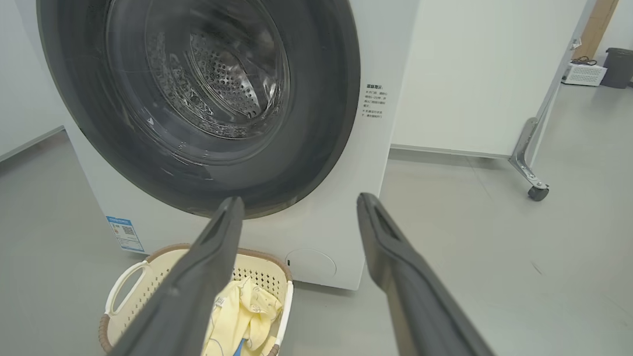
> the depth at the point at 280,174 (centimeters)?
44.7
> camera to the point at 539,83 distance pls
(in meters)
0.958
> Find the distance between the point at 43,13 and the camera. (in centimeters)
35.6
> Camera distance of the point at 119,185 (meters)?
0.557
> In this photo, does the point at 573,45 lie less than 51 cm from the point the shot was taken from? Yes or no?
no
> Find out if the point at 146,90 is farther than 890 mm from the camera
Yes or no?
no
